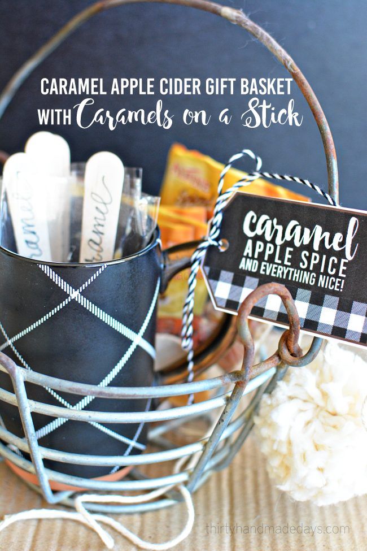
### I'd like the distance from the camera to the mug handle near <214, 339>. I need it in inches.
17.6

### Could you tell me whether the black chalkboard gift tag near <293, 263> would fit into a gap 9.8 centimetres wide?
yes

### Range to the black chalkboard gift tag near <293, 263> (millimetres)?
360

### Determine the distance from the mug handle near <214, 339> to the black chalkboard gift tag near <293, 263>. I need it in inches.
4.1

